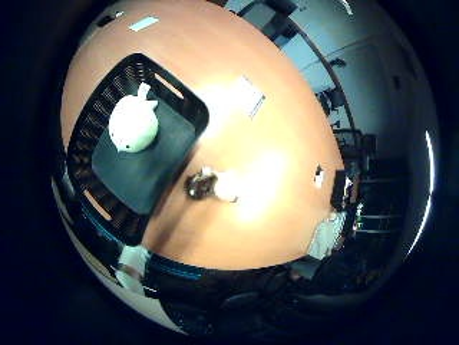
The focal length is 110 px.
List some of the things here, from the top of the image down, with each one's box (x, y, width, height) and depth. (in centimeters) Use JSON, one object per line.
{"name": "white card", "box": [232, 76, 33, 42], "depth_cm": 43.3}
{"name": "black office chair", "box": [316, 88, 30, 28], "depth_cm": 196.5}

